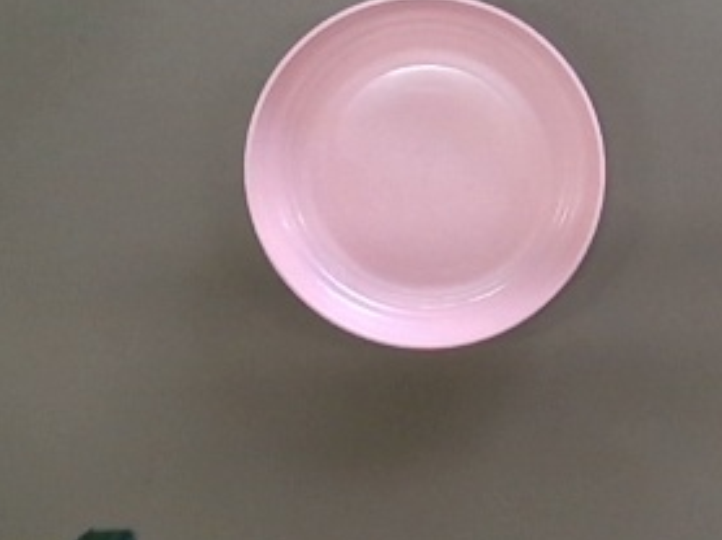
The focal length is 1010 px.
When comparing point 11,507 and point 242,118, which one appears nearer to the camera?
point 242,118

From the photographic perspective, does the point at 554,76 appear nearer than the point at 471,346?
Yes

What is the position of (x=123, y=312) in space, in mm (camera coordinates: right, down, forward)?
(-137, 23, 619)

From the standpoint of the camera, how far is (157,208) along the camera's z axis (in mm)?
602

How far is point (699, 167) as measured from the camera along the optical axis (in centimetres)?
55.1

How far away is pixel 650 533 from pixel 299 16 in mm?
368

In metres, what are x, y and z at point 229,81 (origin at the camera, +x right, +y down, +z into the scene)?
(-0.073, -0.107, 0.578)

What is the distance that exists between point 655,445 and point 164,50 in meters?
0.365

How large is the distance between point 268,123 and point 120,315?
151 mm

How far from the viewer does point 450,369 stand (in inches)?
23.61

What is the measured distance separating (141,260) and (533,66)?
0.833ft

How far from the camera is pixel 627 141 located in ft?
1.817

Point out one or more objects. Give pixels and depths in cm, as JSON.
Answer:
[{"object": "pink plate", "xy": [422, 170], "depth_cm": 57.1}]

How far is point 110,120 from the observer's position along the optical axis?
23.35 inches

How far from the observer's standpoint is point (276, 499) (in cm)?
63.3

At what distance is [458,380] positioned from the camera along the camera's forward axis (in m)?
0.600

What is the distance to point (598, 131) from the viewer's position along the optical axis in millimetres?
555
